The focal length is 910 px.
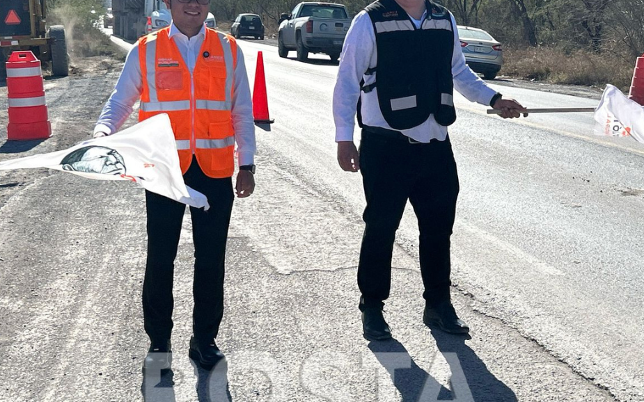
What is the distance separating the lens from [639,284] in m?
5.45

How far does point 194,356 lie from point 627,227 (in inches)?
156

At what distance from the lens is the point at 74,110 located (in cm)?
1462

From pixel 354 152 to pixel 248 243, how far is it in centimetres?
207

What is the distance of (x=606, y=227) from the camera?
6.91 metres

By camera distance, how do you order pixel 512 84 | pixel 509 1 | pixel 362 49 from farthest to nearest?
pixel 509 1, pixel 512 84, pixel 362 49

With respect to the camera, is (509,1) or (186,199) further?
(509,1)

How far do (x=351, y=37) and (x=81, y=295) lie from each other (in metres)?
2.15

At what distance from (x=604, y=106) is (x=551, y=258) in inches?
44.5

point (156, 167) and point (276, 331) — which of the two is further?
point (276, 331)

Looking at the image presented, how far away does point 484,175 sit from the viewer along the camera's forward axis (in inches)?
360

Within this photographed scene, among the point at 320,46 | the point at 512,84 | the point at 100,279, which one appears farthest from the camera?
the point at 320,46

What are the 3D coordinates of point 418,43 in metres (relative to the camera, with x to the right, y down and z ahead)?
(0.48, -0.78, 4.46)

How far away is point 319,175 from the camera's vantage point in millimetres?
9051

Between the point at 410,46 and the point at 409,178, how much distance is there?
25.9 inches

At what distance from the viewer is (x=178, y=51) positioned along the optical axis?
12.9 feet

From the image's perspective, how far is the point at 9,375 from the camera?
4092 millimetres

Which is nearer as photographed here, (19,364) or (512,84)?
(19,364)

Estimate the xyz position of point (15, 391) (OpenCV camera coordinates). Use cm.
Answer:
(-132, 82, 392)

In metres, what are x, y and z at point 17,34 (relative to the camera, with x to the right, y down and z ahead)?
(-7.15, -3.92, 21.15)

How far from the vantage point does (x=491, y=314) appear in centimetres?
491

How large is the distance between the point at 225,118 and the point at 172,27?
0.46 m

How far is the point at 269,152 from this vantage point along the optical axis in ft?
34.5
